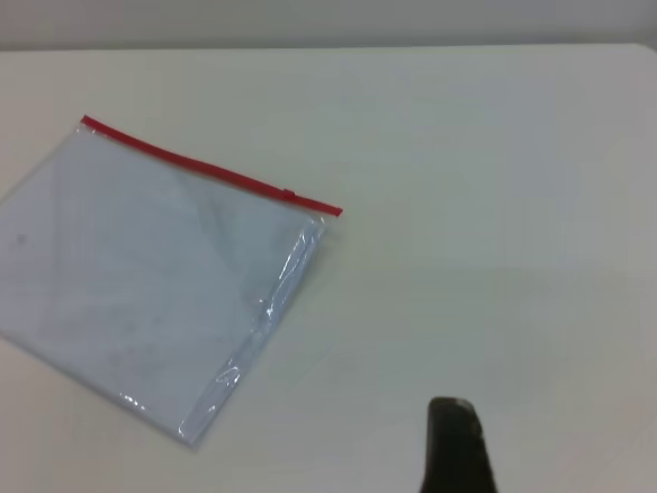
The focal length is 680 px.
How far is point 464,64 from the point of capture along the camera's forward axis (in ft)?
2.418

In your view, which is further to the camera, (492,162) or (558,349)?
(492,162)

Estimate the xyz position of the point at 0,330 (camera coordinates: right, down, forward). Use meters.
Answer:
(-0.278, 0.071, 0.587)

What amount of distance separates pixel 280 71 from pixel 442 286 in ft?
1.048

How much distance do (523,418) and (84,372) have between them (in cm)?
34.8

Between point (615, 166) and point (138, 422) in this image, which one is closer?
point (138, 422)

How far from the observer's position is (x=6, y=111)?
74.3cm

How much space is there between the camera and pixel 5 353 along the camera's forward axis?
22.62 inches

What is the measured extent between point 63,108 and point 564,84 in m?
0.525

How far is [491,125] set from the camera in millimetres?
683

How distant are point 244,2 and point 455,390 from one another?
49.0 cm

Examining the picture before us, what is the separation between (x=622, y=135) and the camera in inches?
26.11

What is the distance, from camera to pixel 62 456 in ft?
1.712

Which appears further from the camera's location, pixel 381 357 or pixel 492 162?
pixel 492 162

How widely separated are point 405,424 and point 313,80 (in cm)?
39.3

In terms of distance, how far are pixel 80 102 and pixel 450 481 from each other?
733 millimetres

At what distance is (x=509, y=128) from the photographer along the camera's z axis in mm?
679

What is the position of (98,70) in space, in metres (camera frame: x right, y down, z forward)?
(-0.256, -0.196, 0.774)

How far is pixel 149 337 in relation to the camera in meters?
0.572

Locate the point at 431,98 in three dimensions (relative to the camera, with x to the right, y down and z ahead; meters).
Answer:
(0.106, -0.153, 0.712)

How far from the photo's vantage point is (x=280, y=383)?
0.541 metres
